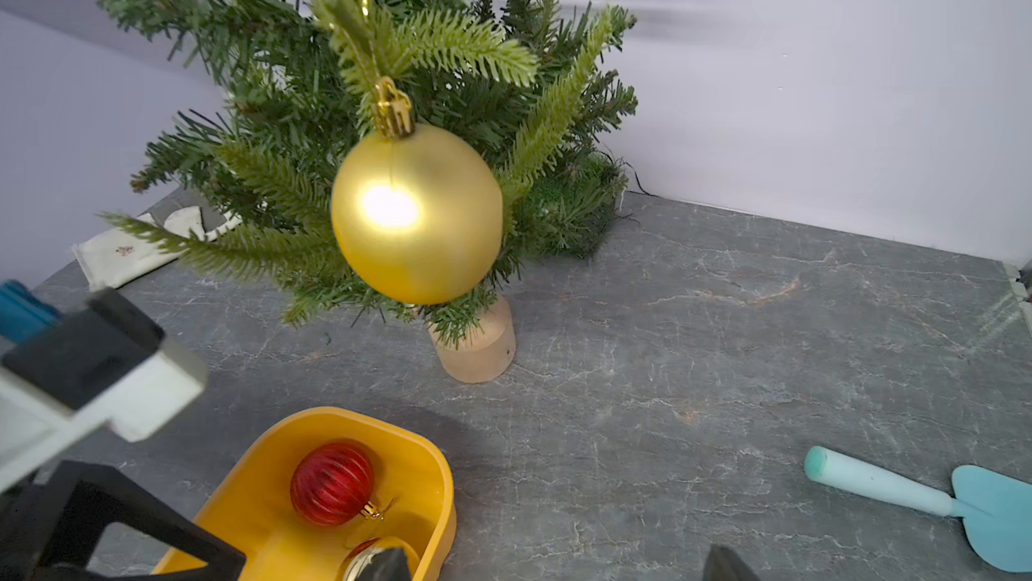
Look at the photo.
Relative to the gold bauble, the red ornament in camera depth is farther.
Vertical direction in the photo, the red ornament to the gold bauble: up.
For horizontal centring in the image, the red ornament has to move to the right.
